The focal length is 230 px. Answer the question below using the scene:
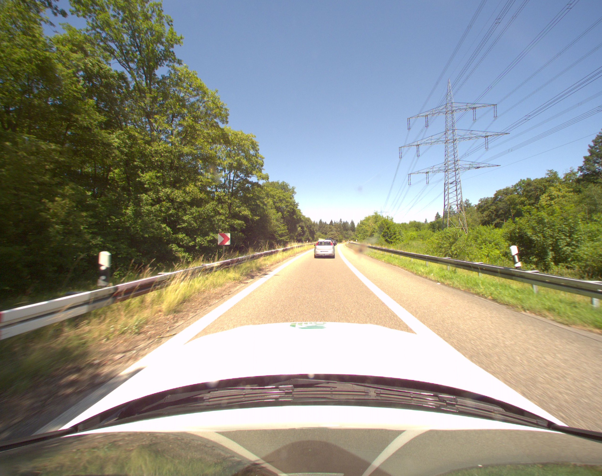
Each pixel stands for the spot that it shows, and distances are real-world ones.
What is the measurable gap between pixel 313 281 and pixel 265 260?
6252mm

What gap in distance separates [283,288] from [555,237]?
14633mm

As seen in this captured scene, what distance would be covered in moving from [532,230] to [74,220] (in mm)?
21680

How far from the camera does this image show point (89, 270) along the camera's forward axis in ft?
33.2

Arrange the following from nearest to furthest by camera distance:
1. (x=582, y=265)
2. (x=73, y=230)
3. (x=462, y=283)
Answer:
(x=462, y=283) → (x=73, y=230) → (x=582, y=265)

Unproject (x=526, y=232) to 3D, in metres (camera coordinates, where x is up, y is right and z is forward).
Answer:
(0.27, 12.87, 13.13)

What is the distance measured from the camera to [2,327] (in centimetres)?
244

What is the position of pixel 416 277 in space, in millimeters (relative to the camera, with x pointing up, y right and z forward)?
(-1600, 4398, 8895)

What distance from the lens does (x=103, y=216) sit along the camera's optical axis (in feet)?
38.6

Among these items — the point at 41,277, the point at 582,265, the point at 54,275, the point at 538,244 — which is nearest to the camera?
the point at 41,277

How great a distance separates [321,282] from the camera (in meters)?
7.88

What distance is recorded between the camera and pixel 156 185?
15.1 m

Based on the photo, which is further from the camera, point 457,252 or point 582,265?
point 457,252

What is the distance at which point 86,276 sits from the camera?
9391mm

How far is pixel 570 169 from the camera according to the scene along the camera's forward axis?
6350cm

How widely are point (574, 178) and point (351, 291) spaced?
96498 millimetres

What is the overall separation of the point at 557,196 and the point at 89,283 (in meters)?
77.6

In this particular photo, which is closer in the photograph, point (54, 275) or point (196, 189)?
point (54, 275)

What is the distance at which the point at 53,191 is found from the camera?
26.0ft

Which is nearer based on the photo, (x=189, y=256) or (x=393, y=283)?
(x=393, y=283)

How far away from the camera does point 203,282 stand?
6.33m

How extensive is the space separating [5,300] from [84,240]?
2597 millimetres

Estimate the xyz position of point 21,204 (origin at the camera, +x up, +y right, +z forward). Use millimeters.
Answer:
(983, -8924, 7083)
